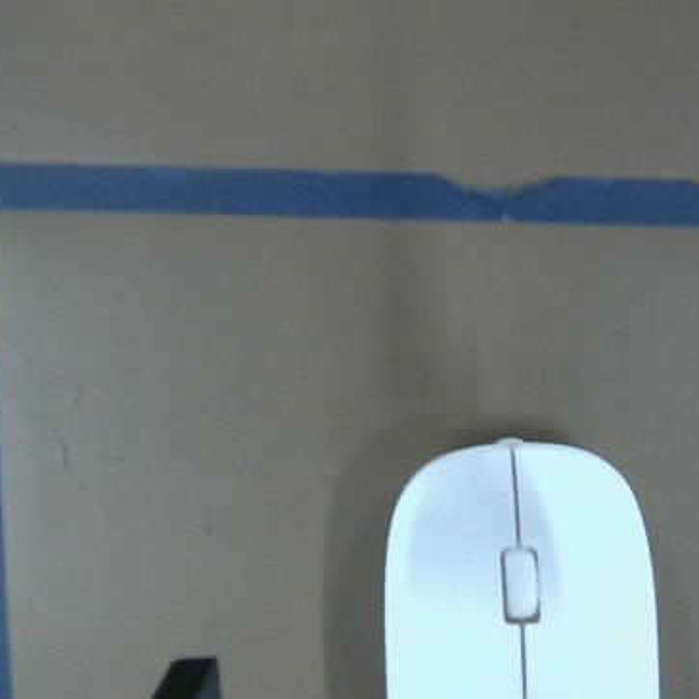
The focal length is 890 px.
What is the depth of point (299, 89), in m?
0.186
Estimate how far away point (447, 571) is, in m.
0.185
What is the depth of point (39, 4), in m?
0.183
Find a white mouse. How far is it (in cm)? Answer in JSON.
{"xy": [519, 573], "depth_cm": 18.4}
